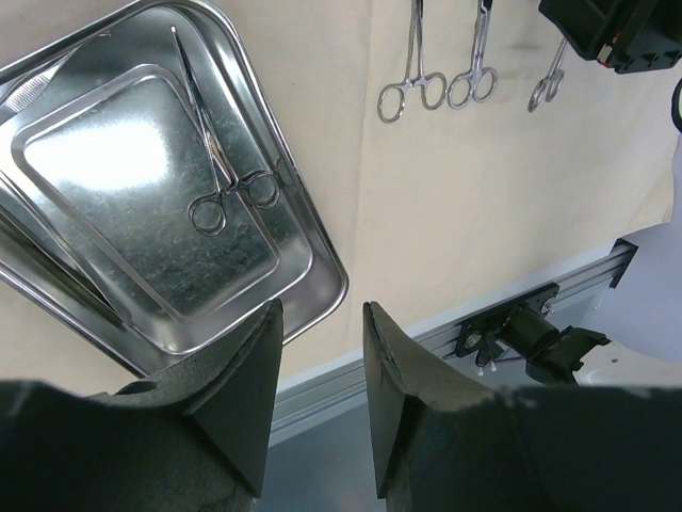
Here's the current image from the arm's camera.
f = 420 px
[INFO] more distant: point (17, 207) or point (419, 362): point (17, 207)
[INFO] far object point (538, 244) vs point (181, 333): point (538, 244)
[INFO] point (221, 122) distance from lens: 25.8 cm
